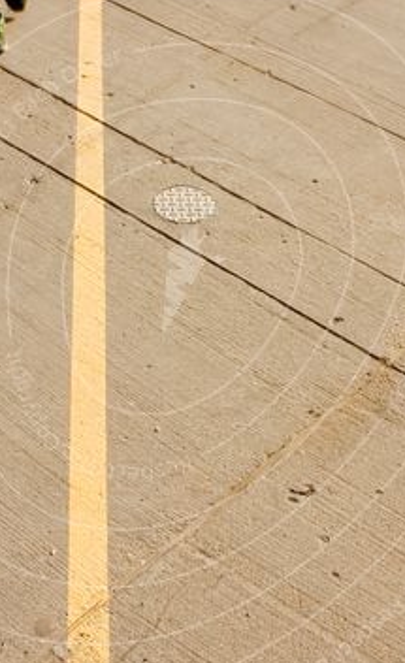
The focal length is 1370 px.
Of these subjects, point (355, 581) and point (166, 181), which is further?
point (166, 181)

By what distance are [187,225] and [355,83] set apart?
4.90 ft

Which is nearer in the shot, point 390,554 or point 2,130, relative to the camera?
point 390,554

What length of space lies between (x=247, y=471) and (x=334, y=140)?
2.18 m

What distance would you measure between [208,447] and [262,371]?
0.44 m

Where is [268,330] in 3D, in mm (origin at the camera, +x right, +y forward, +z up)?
(255, 5305, 4)

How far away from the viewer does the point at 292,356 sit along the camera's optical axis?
5194 mm

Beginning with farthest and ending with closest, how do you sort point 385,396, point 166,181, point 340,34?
point 340,34, point 166,181, point 385,396

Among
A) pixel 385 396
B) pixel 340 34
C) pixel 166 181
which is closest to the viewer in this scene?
pixel 385 396

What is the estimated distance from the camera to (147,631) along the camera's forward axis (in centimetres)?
420

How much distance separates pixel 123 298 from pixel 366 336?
964 millimetres

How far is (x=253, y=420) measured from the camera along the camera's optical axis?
492 cm

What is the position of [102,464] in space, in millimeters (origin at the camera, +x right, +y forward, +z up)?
(-347, 4745, -461)

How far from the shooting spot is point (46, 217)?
5.82 metres

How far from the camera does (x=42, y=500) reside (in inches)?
182

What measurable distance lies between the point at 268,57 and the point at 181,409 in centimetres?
265

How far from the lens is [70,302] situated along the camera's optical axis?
17.7 ft

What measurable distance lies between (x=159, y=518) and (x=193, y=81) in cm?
288

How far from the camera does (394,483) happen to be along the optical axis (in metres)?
4.71

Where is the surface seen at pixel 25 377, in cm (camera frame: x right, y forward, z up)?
(-66, 506, -17)

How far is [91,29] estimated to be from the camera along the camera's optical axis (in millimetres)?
7143

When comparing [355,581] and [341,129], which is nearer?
[355,581]

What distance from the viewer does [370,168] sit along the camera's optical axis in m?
6.20
